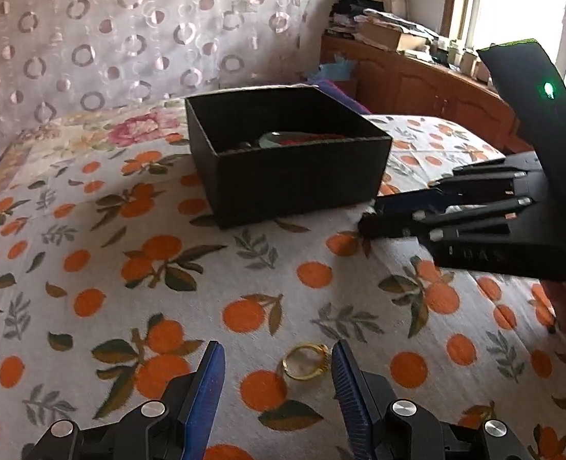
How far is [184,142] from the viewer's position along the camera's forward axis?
0.31m

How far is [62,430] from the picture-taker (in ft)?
0.18

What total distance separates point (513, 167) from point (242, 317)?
195 mm

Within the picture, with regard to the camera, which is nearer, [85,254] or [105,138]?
[85,254]

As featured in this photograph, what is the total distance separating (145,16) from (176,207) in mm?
1932

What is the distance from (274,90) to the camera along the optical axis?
0.918 ft

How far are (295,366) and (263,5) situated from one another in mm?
2200

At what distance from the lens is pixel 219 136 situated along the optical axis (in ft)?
0.92

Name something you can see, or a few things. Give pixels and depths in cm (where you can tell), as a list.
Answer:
- gold ring [304, 362]
- black open box [285, 168]: 19.2 cm
- patterned curtain [126, 24]: 142.9 cm

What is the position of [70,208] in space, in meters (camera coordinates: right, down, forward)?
(-0.178, -0.024, 0.223)

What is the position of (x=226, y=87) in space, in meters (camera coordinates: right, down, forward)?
(-0.380, -0.995, 2.001)

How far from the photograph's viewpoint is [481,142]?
16.05 inches

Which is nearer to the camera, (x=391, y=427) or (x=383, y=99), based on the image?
(x=391, y=427)

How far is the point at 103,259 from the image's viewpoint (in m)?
0.18

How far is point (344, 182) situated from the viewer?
219 mm

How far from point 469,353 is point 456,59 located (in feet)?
6.30

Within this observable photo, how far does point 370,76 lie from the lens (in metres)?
1.72
